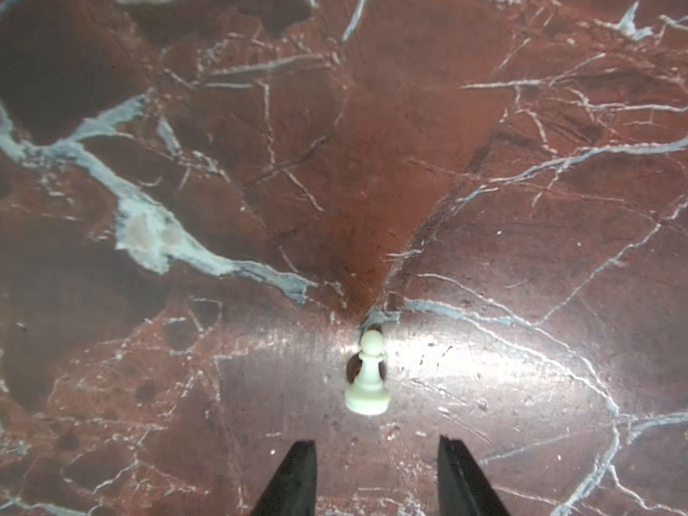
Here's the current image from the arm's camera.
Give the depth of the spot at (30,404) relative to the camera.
14.8 centimetres
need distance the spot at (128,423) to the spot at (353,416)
8.4 centimetres
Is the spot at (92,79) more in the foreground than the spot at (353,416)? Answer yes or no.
yes
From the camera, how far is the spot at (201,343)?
13.8 centimetres
